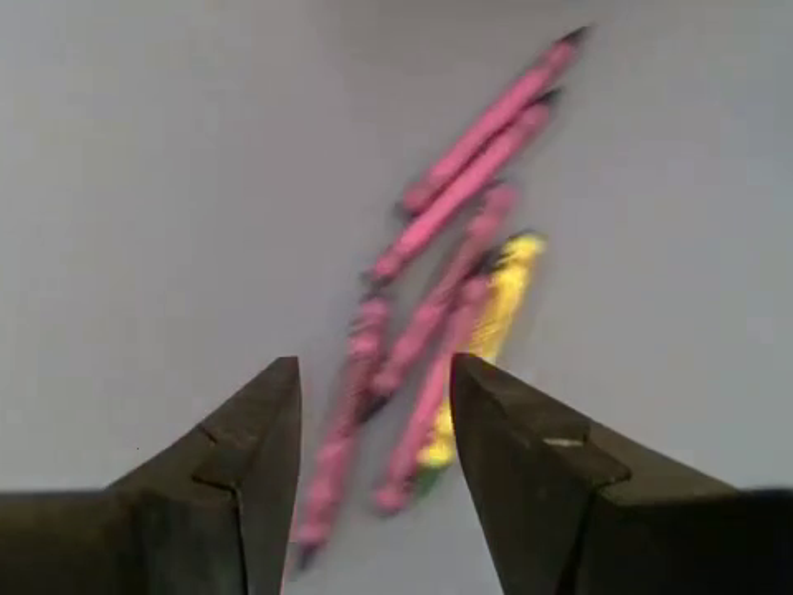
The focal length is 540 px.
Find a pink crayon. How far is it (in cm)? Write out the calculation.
Location: (534, 116)
Endpoints: (372, 280), (557, 93)
Size in the image = √((557 - 372)² + (280 - 93)²) = 263 px
True size ≈ 9.2 cm
Depth = focal length × true size / size in the image = 540 × 9.2 / 263 = 18.9 cm
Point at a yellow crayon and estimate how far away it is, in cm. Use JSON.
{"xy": [524, 247], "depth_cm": 17.3}
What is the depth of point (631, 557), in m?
0.055
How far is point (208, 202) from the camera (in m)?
0.191
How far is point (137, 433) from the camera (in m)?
0.180
